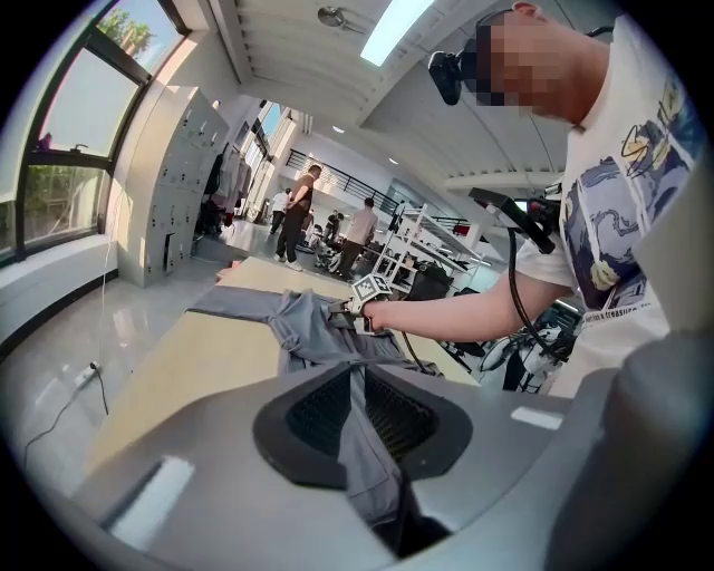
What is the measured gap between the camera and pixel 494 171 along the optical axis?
5.813 feet

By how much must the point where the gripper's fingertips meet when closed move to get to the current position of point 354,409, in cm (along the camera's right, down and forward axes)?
(-0.8, 18.7, 16.7)

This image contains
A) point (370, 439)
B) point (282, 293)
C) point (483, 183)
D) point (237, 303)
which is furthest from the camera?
point (483, 183)

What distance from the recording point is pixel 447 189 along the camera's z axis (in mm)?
2720

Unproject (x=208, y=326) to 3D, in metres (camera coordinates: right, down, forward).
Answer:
(-0.340, 0.099, 0.314)

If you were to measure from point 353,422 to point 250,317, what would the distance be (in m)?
0.358

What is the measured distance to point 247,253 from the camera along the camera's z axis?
2333mm

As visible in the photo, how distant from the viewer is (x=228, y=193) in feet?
7.287

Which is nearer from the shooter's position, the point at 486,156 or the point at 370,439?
the point at 370,439

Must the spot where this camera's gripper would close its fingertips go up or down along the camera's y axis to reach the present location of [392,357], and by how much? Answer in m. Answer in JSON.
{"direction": "down", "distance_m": 0.174}

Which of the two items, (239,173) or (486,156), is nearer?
(486,156)

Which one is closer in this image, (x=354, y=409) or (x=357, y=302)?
(x=354, y=409)

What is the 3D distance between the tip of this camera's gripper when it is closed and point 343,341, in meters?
0.410

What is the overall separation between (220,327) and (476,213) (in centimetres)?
446.6

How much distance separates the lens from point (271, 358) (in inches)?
12.99

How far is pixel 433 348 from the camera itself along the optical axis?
2.369 feet

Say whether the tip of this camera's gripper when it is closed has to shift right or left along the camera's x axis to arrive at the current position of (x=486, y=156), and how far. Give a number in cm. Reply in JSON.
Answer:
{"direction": "right", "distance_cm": 179.4}

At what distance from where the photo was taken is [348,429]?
0.776 feet

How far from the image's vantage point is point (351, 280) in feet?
11.157

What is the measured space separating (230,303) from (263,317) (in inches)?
4.32

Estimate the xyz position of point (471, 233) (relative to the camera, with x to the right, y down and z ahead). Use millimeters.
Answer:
(2803, -1203, 3485)

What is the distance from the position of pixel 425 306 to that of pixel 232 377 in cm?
42.9

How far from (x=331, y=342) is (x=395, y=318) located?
0.189 meters

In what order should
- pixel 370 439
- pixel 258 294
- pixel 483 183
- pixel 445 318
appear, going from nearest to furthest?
1. pixel 370 439
2. pixel 445 318
3. pixel 258 294
4. pixel 483 183

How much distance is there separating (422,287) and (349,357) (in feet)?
6.984

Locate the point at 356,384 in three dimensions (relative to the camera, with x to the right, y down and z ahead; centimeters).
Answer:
(0.5, 22.6, 34.5)

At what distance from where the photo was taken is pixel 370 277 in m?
0.462
